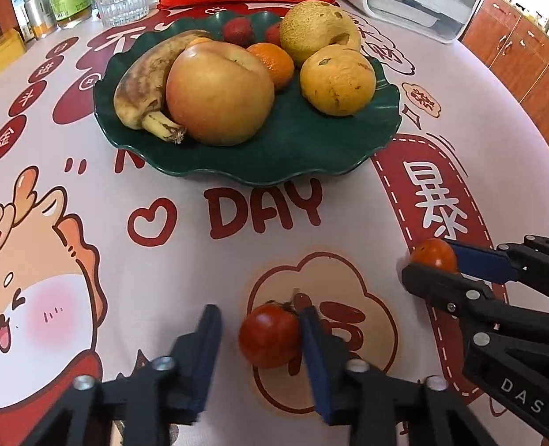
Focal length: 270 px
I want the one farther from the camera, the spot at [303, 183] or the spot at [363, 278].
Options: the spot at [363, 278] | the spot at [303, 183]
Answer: the spot at [303, 183]
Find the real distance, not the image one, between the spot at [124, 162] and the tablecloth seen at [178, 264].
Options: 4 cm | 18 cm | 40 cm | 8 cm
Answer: 8 cm
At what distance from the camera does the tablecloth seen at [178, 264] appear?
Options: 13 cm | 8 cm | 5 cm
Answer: 13 cm
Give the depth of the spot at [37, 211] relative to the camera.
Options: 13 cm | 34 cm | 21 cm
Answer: 13 cm
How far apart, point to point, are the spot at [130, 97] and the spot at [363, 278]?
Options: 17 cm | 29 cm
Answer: 17 cm
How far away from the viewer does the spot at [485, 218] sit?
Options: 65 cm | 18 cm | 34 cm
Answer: 18 cm
